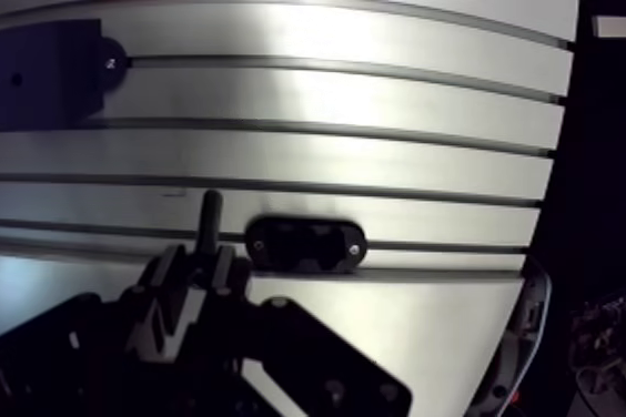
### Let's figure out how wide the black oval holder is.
Around 0.047 m, I'd say.

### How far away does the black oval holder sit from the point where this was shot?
0.347 m from the camera.

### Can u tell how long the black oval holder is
close to 0.105 m

